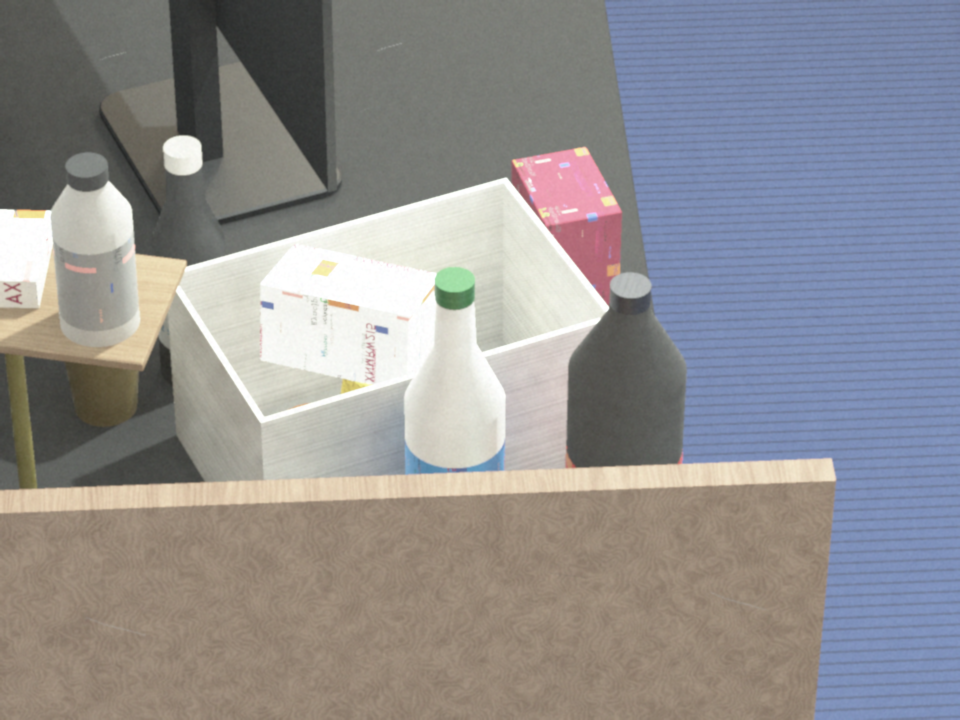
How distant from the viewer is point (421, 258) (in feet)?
9.383

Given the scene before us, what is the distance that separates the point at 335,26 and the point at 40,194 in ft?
1.217

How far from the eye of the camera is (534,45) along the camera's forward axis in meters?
3.300

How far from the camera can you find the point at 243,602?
6.851 feet

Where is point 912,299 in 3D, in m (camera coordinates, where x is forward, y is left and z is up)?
(4.393, -0.548, 0.077)

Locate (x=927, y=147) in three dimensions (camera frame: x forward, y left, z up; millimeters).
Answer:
(4643, -599, 284)

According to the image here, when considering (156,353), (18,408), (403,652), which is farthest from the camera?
(156,353)

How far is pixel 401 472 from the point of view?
2714mm

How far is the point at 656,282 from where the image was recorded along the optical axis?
4.418 meters

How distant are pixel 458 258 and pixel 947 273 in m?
1.673

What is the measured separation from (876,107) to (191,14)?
185.7cm

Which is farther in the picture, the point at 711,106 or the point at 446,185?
the point at 711,106

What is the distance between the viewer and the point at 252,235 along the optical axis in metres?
3.071

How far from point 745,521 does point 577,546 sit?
0.101m

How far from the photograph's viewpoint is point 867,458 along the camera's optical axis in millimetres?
4158

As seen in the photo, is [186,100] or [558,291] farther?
[186,100]

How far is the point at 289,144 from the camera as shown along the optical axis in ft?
10.365
